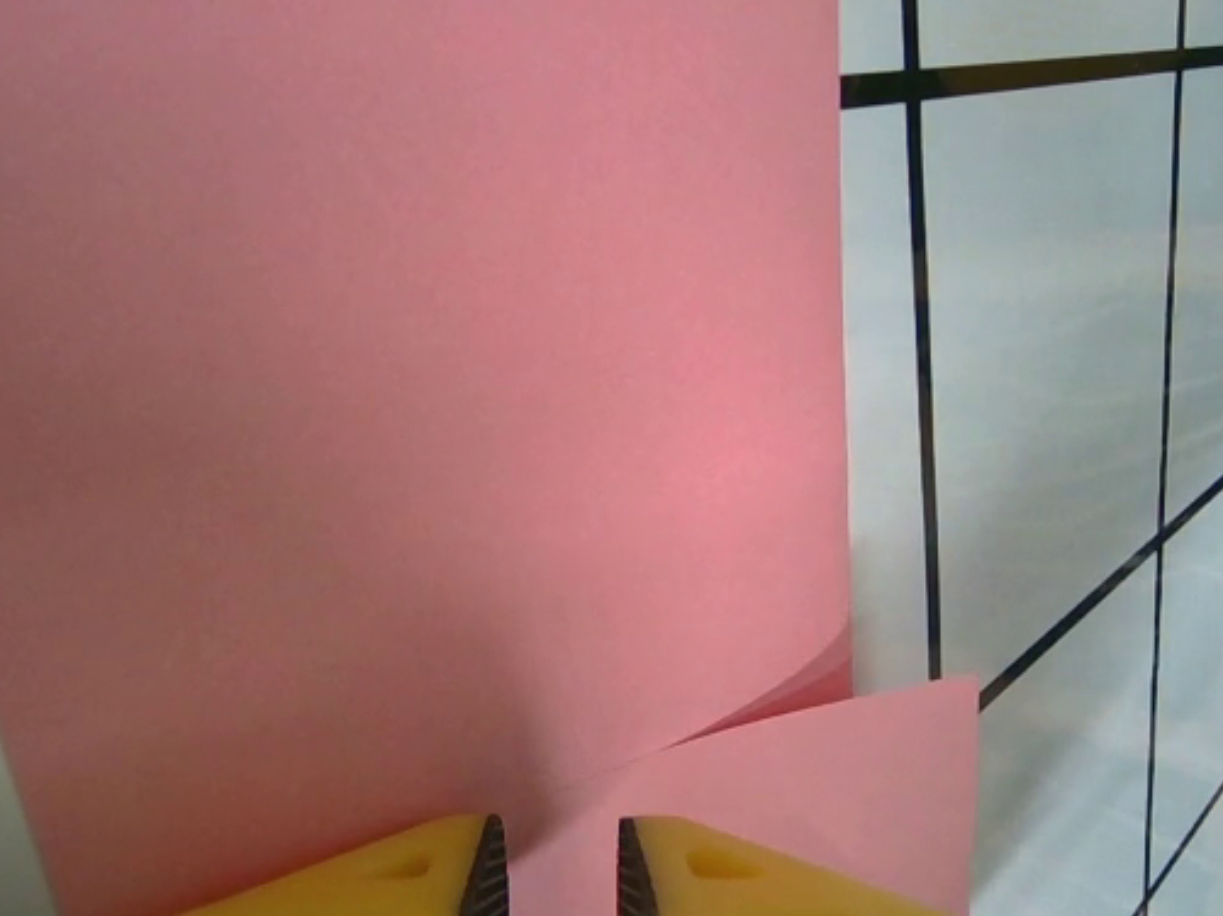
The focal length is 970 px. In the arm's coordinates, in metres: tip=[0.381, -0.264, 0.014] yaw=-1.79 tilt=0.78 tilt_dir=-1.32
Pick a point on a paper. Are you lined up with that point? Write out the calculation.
Paper: at (381, 403)
Where the gripper would land if lowered straight down: (521, 836)
Offset right in the image ≈ -0.015 m
Offset up in the image ≈ 0.045 m
Image right, in the arm's axes = (cos(yaw), sin(yaw)) = (cos(-1.79), sin(-1.79)) = (-0.217, -0.976)
Image up, in the arm's axes = (-sin(yaw), cos(yaw)) = (0.976, -0.217)
Move = offset right · image right + offset up · image up = -0.015 · (-0.217, -0.976) + 0.045 · (0.976, -0.217) = (0.047, 0.005) m
Goal = tip + move = (0.381, -0.264) + (0.047, 0.005) = (0.428, -0.259) m
Distance to move = √(0.047² + 0.005²) = 0.047 m
Lined up (within 0.02 m)? 0.047 ≥ 0.02, so no
